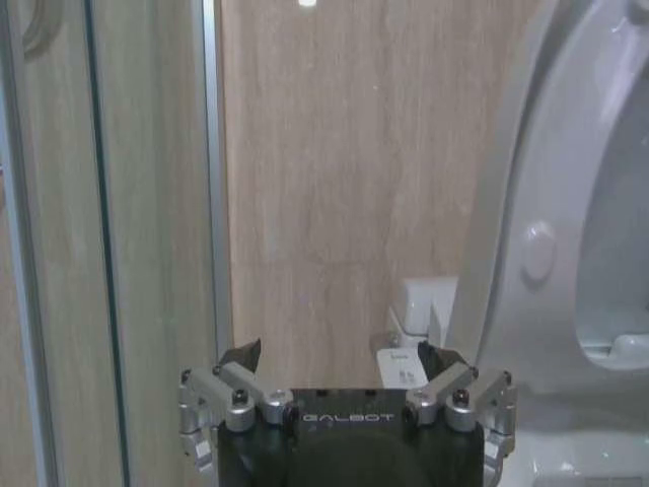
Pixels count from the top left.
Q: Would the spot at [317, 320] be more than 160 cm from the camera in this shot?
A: no
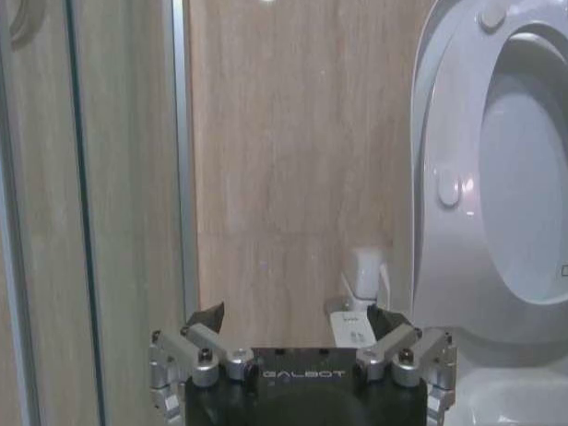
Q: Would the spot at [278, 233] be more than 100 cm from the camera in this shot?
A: no
